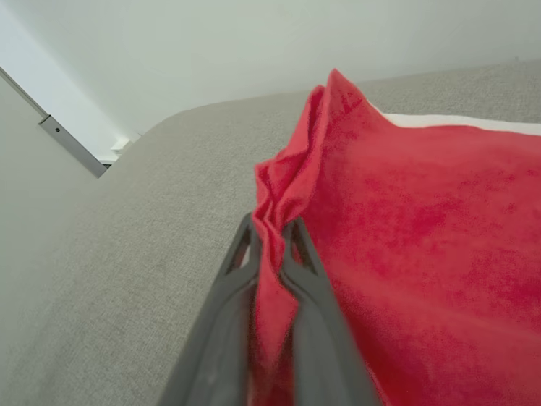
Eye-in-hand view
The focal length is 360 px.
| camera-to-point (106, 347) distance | 285 mm |
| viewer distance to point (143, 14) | 697 mm |
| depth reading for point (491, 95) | 272 mm |
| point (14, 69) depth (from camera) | 900 mm |
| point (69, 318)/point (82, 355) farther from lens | point (69, 318) |
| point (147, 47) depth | 759 mm |
